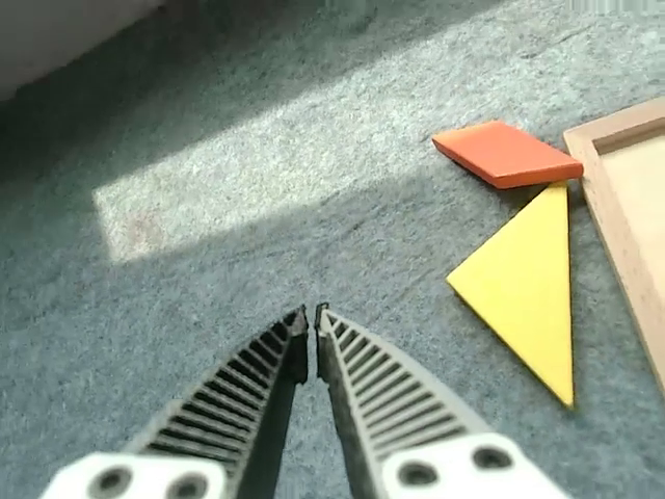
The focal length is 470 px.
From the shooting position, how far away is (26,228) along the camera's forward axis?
0.411 metres

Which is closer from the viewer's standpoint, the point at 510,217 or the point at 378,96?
the point at 510,217

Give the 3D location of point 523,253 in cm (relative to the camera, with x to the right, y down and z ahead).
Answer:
(7.9, 0.1, 19.4)

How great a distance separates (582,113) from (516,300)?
0.095m

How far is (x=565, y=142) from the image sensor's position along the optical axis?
0.687ft

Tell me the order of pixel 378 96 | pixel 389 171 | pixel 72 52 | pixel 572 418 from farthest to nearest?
pixel 72 52 → pixel 378 96 → pixel 389 171 → pixel 572 418

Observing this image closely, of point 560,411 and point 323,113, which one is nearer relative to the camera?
point 560,411

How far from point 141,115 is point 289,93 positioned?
5.87 inches

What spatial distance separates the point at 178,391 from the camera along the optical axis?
0.264 meters

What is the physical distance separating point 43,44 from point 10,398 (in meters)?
0.344

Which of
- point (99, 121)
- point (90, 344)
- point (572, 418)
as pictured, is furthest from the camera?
point (99, 121)

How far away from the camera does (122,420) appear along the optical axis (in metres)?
0.276

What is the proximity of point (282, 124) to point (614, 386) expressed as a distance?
232 millimetres

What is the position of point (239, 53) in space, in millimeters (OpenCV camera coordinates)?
(-70, -149, 358)

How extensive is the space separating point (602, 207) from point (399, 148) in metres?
0.104

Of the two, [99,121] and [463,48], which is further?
[99,121]

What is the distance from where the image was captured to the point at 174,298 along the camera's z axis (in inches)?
11.54

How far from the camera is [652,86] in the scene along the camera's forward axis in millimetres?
204

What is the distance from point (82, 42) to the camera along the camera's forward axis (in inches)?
18.47

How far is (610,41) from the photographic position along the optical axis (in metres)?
0.220

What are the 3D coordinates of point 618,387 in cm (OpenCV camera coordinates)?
(10.3, 4.9, 16.9)

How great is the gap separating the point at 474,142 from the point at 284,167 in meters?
0.118

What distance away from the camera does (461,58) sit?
0.257 meters
